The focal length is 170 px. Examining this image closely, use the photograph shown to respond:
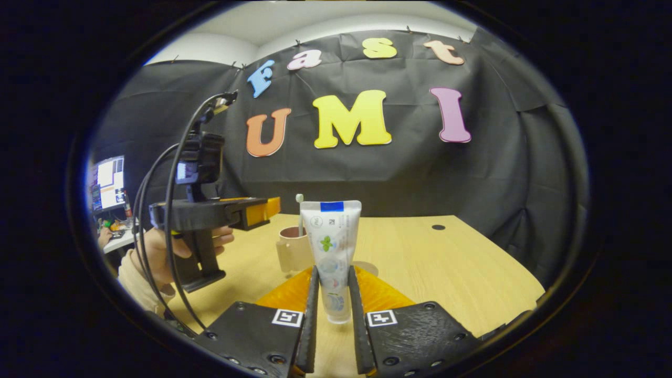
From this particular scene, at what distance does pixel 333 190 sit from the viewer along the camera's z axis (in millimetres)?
754

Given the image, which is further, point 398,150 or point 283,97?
point 283,97

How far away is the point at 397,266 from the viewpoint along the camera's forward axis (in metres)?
0.344

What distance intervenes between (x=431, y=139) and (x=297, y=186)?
65.2 centimetres

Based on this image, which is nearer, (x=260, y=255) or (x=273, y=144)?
(x=260, y=255)

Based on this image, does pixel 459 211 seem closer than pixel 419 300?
No

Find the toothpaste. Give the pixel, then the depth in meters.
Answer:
(331, 252), 0.121 meters

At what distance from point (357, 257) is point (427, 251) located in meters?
0.194

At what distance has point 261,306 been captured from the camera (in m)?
0.064

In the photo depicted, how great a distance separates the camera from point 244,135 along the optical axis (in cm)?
86.5

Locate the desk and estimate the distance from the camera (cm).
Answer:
[462, 273], 25.8 cm

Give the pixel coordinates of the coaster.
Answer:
(367, 268)

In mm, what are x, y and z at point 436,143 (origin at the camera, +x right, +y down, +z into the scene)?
(410, -239, 588)

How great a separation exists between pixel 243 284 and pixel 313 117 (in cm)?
81.5

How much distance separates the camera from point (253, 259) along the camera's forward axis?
0.403m

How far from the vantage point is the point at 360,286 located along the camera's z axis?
10.3 centimetres

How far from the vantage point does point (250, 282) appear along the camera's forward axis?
288mm

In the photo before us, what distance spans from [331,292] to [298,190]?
70.3 cm

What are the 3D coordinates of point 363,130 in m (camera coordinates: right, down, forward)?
(0.110, -0.313, 0.692)

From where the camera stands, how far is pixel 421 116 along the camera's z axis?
0.590m
